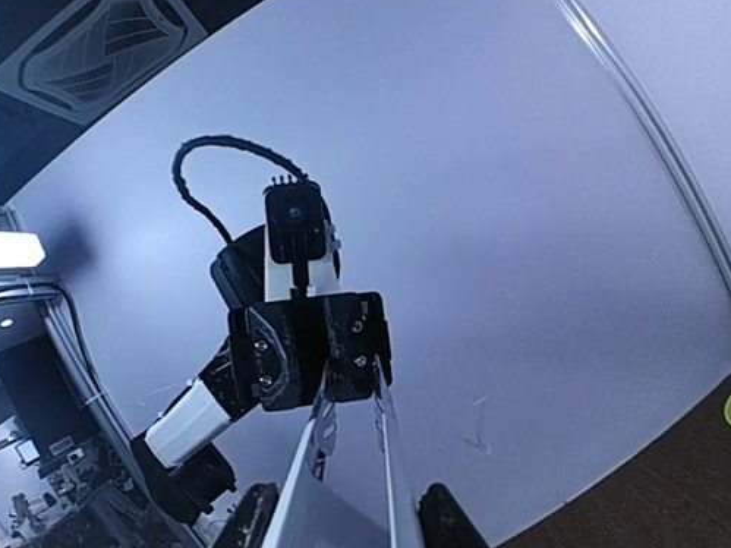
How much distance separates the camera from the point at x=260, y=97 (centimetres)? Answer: 71.6 centimetres
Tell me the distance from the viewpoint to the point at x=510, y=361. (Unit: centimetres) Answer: 72.7 centimetres
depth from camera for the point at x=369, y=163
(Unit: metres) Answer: 0.717 metres
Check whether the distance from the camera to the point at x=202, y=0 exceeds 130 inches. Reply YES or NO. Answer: NO
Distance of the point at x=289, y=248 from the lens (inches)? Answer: 12.5 inches
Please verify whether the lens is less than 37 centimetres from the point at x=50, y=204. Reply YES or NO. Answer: NO
